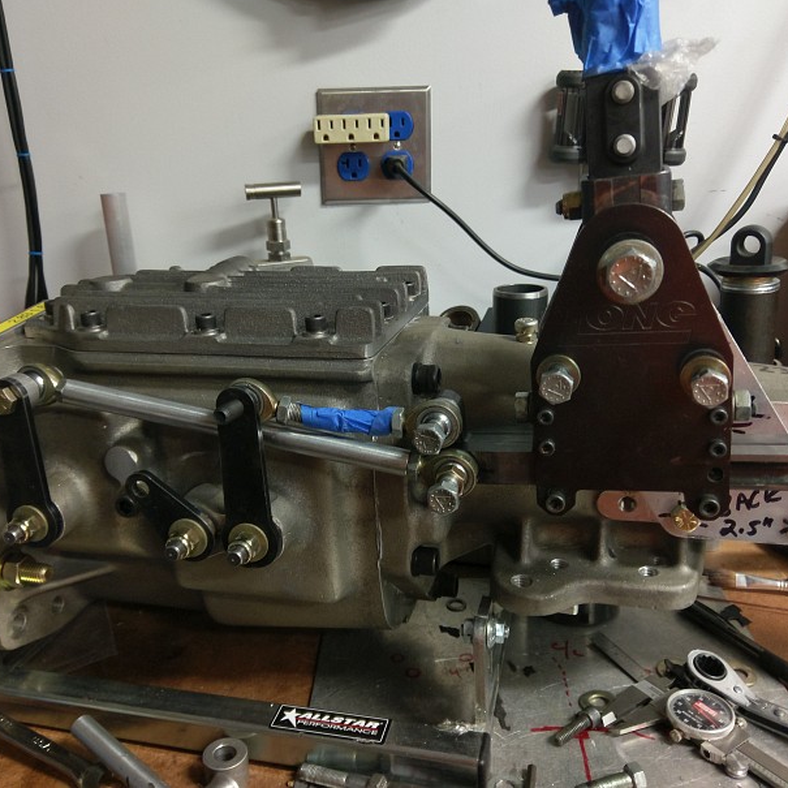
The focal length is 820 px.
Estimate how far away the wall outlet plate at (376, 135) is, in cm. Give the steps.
Endpoints: (313, 140), (431, 140)
Real size ≈ 12.1 cm
Size in pixels = 431 − 313 = 118 px
Depth = focal length × real size / size in pixels = 820 × 12.1 / 118 = 84.1 cm
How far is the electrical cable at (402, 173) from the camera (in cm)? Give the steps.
Endpoints: (384, 158), (547, 282)
Real size ≈ 21.1 cm
Size in pixels = √((547 − 384)² + (282 − 158)²) = 205 px
Depth = focal length × real size / size in pixels = 820 × 21.1 / 205 = 84.4 cm
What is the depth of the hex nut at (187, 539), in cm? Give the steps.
Endpoints: (165, 540), (209, 540)
Real size ≈ 2.5 cm
Size in pixels = 209 − 165 = 44 px
Depth = focal length × real size / size in pixels = 820 × 2.5 / 44 = 46.6 cm
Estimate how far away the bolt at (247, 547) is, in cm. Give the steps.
Endpoints: (245, 522), (245, 566)
Real size ≈ 2.5 cm
Size in pixels = 566 − 522 = 44 px
Depth = focal length × real size / size in pixels = 820 × 2.5 / 44 = 46.6 cm
